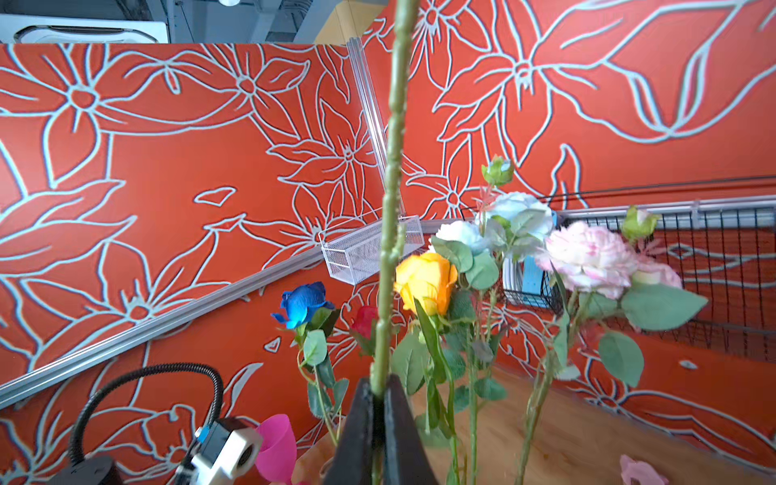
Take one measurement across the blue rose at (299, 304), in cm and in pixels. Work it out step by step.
True size ~ 3.8 cm
Endpoints: (293, 290), (308, 322)
Size in pixels = sqrt((308 - 293)**2 + (322 - 290)**2) = 35 px
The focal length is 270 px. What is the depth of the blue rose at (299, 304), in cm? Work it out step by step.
Depth = focal length * true size / size in pixels = 270 * 3.8 / 35 = 29.3 cm
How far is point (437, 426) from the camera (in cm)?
22.3
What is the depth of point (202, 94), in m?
0.610
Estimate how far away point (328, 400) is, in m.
0.288
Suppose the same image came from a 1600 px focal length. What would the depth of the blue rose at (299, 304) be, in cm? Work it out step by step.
Depth = focal length * true size / size in pixels = 1600 * 3.8 / 35 = 173.7 cm
